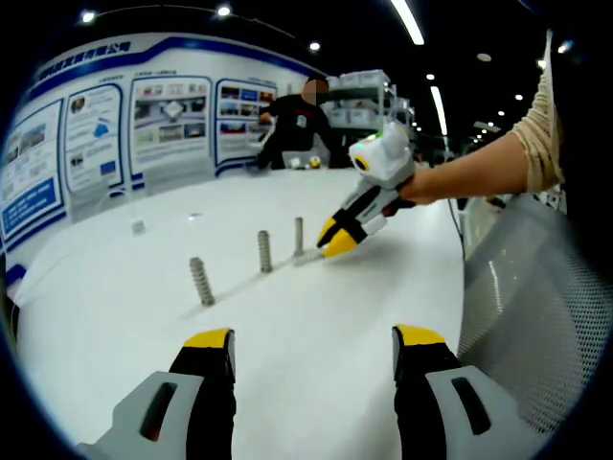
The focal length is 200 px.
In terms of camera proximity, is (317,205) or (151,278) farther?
(317,205)

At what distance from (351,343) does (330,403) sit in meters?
0.064

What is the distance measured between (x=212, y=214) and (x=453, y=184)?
1.747 ft

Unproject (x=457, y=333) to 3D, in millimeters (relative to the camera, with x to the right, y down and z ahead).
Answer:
(158, 106, 156)

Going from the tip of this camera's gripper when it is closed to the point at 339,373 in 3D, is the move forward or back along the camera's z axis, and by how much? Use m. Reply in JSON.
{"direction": "forward", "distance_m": 0.021}

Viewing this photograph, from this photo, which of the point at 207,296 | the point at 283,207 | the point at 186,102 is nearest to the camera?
the point at 207,296

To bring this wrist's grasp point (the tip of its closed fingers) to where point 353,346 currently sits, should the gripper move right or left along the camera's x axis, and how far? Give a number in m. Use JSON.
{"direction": "right", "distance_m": 0.037}

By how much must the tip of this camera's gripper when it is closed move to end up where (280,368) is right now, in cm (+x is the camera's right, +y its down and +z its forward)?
(-2.8, 5.2, 2.5)

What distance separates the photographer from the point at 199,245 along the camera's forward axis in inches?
13.05

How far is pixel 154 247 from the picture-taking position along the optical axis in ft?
1.029

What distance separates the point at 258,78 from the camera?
2035 millimetres

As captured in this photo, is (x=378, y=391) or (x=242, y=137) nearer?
(x=378, y=391)

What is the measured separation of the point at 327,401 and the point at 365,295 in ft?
0.445

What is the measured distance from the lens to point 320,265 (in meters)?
0.286

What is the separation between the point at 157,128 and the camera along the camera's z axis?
4.563ft

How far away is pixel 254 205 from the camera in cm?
56.3

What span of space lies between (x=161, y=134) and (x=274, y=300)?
2.188m

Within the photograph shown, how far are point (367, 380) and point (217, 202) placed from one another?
61.8 cm

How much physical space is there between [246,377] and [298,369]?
4.3cm

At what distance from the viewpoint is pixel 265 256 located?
0.846 feet

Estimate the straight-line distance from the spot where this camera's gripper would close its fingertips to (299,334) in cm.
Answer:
7.1

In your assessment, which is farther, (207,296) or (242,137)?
(242,137)

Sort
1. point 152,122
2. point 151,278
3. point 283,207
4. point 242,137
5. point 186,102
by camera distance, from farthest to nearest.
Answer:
1. point 242,137
2. point 186,102
3. point 152,122
4. point 283,207
5. point 151,278

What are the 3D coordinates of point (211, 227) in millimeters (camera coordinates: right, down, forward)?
(-216, -16, 409)

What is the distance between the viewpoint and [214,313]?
192mm

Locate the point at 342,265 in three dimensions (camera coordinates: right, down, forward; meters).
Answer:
(0.047, 0.044, 0.287)

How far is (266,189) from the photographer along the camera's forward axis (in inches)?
30.32
